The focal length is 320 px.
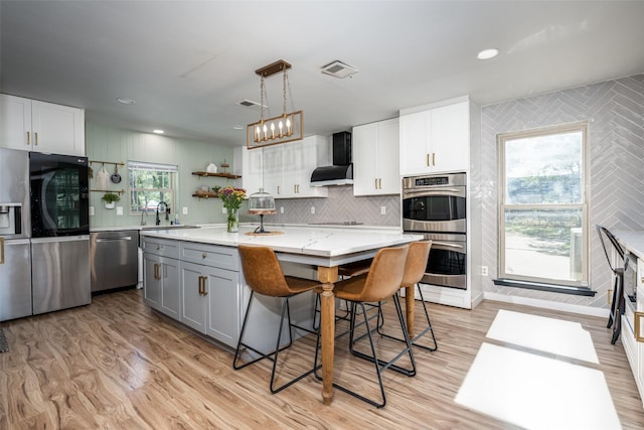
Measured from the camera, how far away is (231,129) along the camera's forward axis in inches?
201

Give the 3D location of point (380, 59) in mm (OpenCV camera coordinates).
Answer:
(506, -1333, 2781)

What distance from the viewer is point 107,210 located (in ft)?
16.0

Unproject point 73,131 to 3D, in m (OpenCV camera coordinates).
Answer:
(-3.01, -1.01, 3.92)

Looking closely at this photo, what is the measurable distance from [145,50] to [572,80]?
157 inches

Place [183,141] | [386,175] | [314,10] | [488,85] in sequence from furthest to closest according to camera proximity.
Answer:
[183,141]
[386,175]
[488,85]
[314,10]

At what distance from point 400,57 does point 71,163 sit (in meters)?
3.83

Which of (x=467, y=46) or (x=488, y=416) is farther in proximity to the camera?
(x=467, y=46)

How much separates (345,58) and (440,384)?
2.57 metres

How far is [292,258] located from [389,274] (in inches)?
24.1

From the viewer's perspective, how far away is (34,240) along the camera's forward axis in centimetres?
354

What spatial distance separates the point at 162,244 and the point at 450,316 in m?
3.04

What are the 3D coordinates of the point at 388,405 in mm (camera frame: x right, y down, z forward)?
(384, 1090, 1854)

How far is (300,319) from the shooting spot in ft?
9.21

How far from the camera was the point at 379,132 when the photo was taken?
15.6 ft

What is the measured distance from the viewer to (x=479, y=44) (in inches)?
99.5

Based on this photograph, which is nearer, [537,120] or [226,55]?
[226,55]

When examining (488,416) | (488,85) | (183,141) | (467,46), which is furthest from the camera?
(183,141)

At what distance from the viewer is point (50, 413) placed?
182cm

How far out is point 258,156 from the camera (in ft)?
21.1

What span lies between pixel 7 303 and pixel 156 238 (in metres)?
1.74

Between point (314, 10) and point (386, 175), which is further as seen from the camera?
point (386, 175)

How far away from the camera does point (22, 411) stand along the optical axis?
6.01 ft
